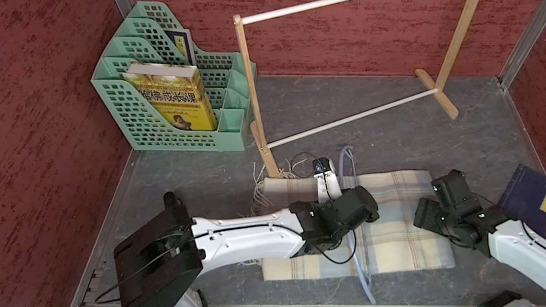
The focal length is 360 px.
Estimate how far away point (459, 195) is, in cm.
68.5
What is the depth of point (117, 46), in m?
0.966
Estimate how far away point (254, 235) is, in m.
0.515
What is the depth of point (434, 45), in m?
1.172
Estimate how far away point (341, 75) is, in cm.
125.1
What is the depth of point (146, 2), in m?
1.045
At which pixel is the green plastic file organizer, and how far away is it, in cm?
(164, 93), 90.1 cm
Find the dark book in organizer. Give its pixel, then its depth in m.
(182, 37), 1.102 m
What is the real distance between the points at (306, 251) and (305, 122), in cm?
55.9
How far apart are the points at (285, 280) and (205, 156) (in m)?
0.417
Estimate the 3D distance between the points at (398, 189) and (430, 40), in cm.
50.4
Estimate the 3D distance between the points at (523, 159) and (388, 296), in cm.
57.0
